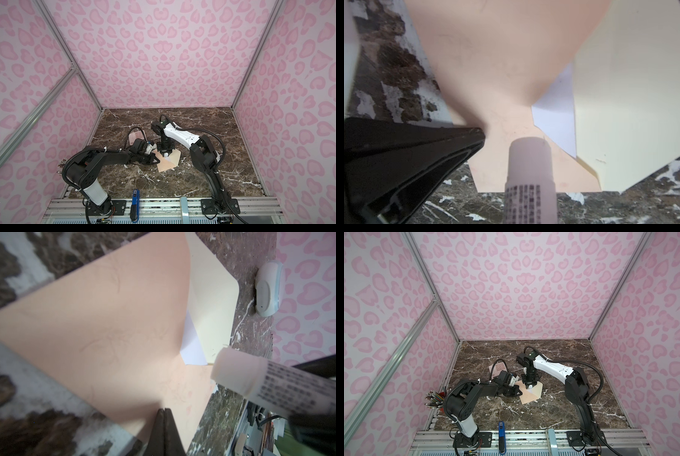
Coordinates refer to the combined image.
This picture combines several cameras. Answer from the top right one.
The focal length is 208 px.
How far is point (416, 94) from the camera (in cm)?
14.8
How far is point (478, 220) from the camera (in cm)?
22.3
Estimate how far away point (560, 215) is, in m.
0.203
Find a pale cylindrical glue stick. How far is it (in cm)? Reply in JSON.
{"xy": [529, 171], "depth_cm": 9.6}
